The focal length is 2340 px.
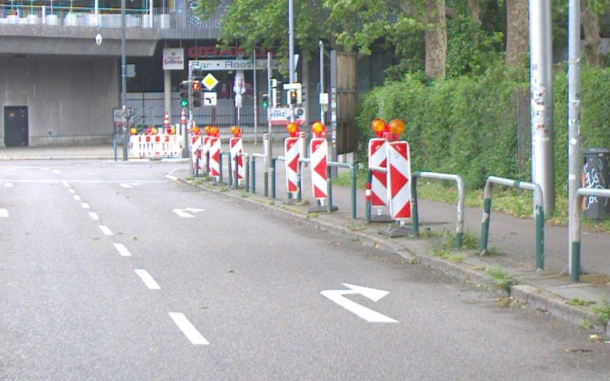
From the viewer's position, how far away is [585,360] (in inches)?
631

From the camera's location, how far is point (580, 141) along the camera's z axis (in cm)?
3975

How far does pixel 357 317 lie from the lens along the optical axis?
751 inches

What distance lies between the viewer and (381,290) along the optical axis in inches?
899

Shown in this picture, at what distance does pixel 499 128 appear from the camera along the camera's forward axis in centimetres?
4640

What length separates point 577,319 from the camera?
1947 cm

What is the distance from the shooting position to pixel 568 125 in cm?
3467

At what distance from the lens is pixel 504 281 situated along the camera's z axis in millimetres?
23281

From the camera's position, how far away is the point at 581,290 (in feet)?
70.7
